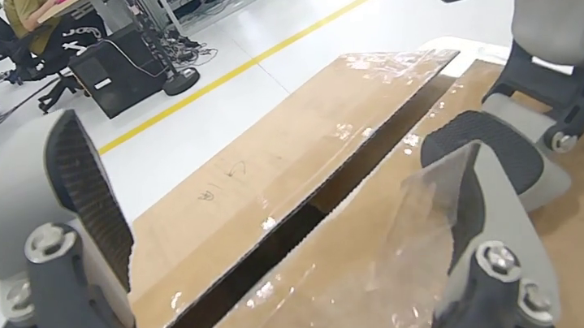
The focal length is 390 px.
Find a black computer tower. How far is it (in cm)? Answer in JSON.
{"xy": [117, 70], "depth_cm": 252.5}
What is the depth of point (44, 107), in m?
3.246
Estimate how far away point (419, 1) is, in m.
2.188
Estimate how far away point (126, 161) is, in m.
2.096
